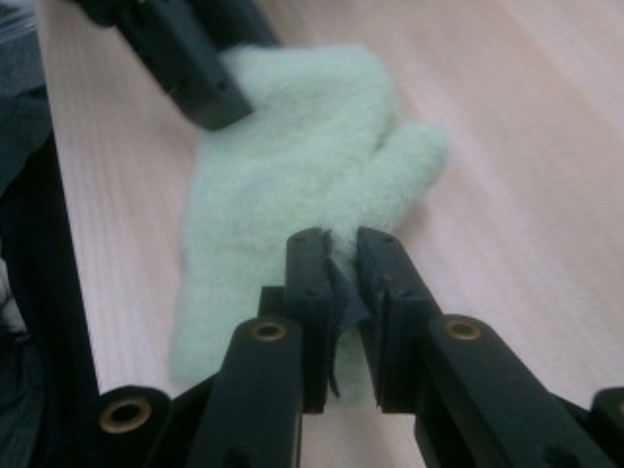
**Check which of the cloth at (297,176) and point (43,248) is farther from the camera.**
point (43,248)

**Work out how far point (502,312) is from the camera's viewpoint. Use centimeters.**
12.9 cm

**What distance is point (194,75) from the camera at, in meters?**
0.122 m

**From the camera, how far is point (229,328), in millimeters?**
108 mm

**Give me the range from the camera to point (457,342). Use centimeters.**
6.6 cm

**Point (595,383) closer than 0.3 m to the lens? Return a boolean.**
true

